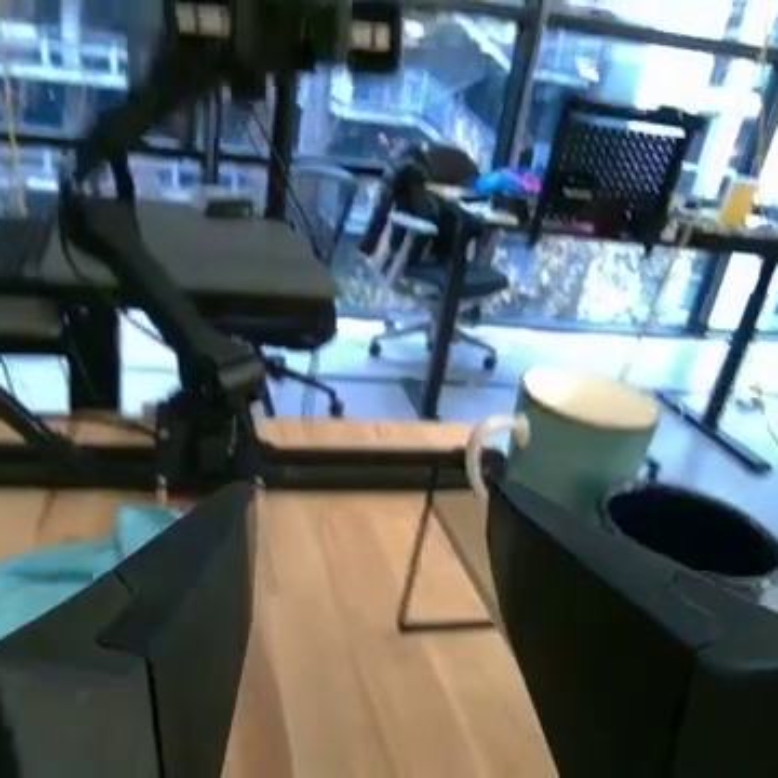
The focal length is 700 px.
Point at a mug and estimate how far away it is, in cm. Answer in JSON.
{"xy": [582, 424], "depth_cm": 45.0}
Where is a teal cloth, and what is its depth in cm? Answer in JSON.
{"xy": [1, 597], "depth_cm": 59.2}
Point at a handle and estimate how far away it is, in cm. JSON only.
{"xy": [500, 422], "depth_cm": 48.8}
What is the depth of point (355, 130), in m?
4.109
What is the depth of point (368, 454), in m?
0.913
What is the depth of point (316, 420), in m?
1.004
